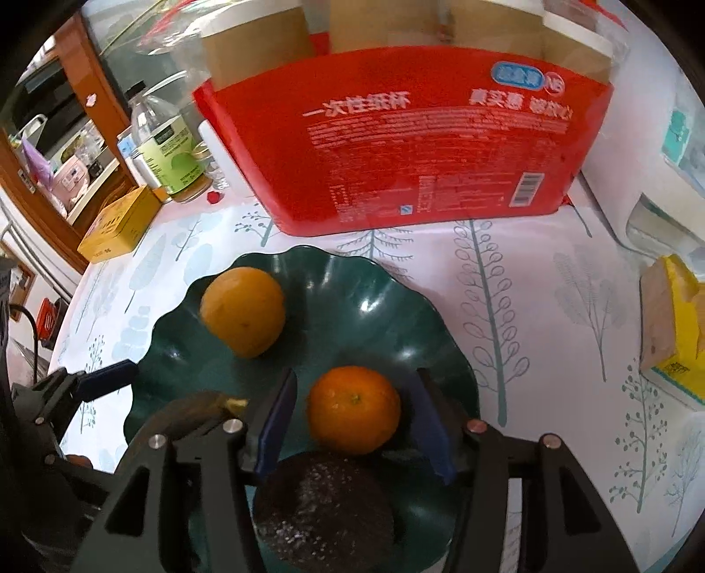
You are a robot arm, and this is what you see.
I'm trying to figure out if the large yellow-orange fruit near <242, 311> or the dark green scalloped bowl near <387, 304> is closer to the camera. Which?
Going with the large yellow-orange fruit.
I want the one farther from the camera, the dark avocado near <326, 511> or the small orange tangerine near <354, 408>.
The small orange tangerine is farther.
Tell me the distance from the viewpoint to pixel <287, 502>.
7.7 cm from the camera.
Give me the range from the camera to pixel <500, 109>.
The depth is 10.5 cm.
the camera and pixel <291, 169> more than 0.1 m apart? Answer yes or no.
yes
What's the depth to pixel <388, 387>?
That's 12.0 cm.
